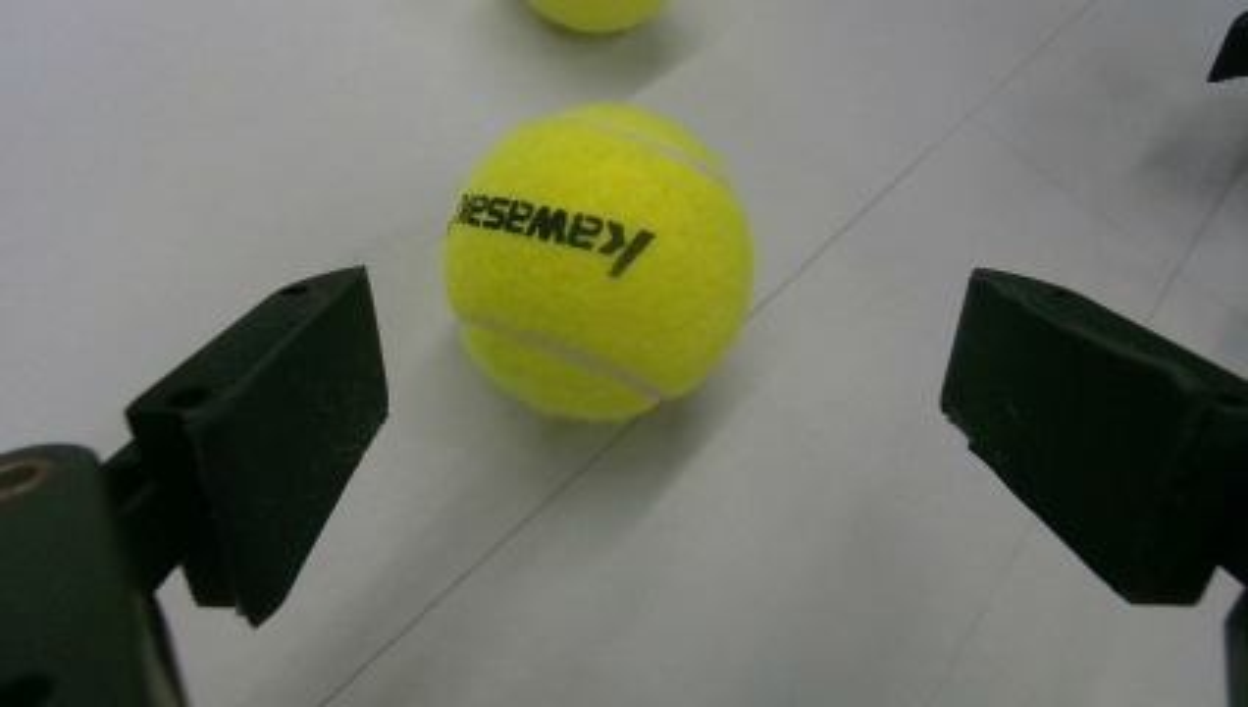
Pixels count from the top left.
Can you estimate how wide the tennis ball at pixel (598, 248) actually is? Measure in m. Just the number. 0.059
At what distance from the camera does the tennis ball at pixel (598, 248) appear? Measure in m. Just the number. 0.109
